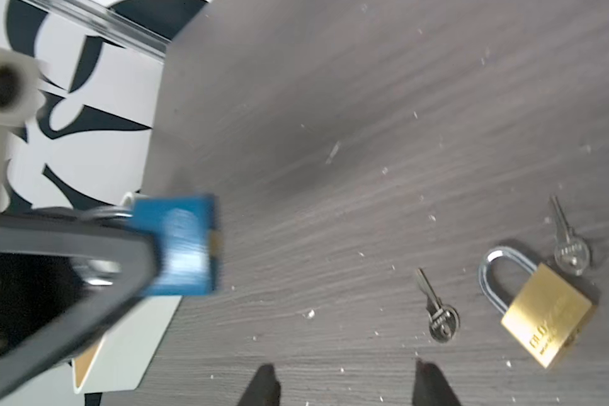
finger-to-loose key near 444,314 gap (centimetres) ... 16
